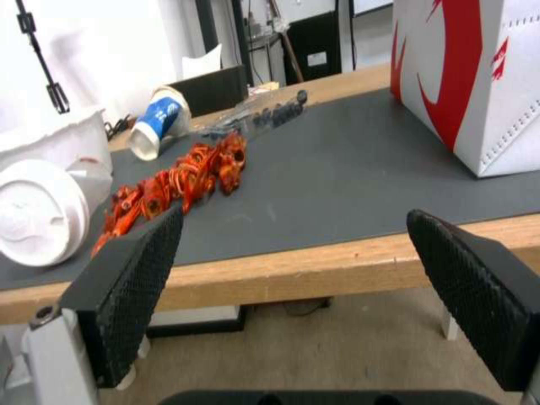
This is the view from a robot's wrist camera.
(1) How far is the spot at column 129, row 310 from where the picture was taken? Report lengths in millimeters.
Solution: 78 millimeters.
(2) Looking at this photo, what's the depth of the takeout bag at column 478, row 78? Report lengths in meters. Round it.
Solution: 0.22 meters.
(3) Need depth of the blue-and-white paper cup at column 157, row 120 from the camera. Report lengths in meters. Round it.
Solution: 0.51 meters.
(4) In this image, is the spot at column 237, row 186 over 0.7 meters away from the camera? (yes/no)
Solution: No.
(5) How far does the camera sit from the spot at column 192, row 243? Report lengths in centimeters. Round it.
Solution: 27 centimeters.
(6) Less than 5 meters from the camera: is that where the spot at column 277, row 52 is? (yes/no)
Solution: Yes.
